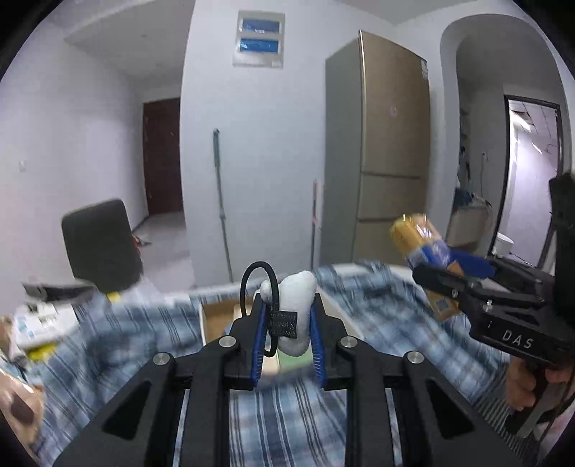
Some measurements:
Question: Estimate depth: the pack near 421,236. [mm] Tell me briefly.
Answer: Roughly 150 millimetres from the viewpoint.

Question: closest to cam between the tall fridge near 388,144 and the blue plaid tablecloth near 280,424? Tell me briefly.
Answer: The blue plaid tablecloth is the nearer one.

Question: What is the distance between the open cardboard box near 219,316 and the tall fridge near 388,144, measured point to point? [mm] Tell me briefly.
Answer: Straight line: 1096 millimetres.

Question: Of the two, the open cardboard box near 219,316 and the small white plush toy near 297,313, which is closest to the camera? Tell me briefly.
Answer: The small white plush toy is nearer.

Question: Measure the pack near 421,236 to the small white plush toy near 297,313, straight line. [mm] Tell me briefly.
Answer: That's roughly 115 millimetres.

